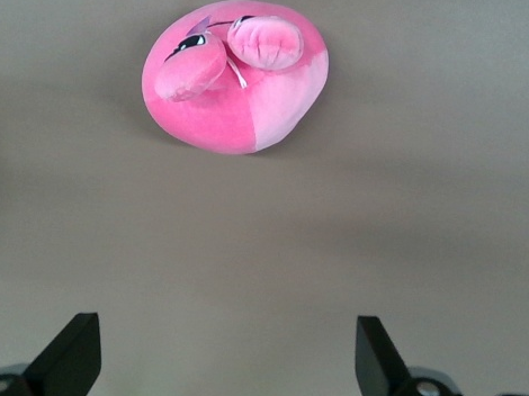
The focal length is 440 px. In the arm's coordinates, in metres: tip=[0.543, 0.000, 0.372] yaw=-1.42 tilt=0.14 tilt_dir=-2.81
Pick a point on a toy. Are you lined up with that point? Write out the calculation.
Toy: pixel (238, 70)
Spot straight below the gripper: (241, 139)
Gap right in the image: about 0.001 m
Gap up in the image: about 0.087 m
Image right, in the arm's axes = (cos(yaw), sin(yaw)) = (cos(-1.42), sin(-1.42)) = (0.150, -0.989)
Image up, in the arm's axes = (-sin(yaw), cos(yaw)) = (0.989, 0.150)
Move = gap right * image right + gap up * image up = 0.001 * (0.150, -0.989) + 0.087 * (0.989, 0.150) = (0.086, 0.012) m
Goal = tip + move = (0.543, 0.000) + (0.086, 0.012) = (0.629, 0.012) m
Distance to move = sqrt(0.086^2 + 0.012^2) = 0.087 m
Lined up (within 0.02 m)? 0.087 >= 0.02, so no
